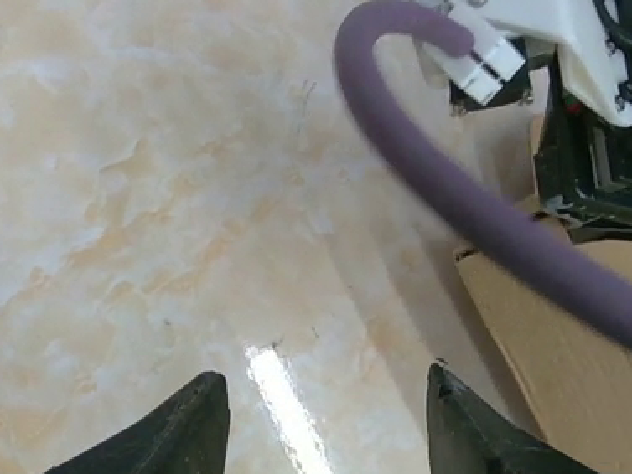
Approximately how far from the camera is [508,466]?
0.086m

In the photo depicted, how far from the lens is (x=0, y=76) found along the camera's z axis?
301 millimetres

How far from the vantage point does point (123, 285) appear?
0.981 feet

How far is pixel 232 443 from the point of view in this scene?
301mm

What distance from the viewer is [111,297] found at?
0.295 meters

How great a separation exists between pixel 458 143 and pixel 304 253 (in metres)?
0.133

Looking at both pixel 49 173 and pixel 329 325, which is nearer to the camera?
pixel 49 173

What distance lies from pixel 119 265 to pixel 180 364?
2.09 inches

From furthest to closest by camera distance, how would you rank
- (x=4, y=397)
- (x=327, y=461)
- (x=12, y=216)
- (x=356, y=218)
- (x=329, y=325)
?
(x=356, y=218) > (x=329, y=325) > (x=327, y=461) > (x=12, y=216) > (x=4, y=397)

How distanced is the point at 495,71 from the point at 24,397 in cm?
22.2

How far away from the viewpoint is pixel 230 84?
0.351m

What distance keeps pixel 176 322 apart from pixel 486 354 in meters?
0.183

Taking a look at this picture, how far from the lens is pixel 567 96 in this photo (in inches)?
8.61

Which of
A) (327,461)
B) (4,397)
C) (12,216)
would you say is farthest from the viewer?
(327,461)

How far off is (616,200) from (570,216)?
0.016 meters

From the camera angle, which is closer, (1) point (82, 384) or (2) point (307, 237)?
(1) point (82, 384)

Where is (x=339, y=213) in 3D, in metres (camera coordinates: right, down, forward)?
(0.013, -0.012, 0.360)

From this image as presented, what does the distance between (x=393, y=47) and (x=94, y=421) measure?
0.893ft

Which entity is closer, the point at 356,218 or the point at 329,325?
the point at 329,325

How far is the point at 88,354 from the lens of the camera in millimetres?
284

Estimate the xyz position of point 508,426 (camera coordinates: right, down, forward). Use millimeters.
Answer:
(32, 31, 105)

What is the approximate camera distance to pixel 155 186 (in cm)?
31.8

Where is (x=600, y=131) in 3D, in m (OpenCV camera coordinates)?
(0.094, -0.035, 0.219)
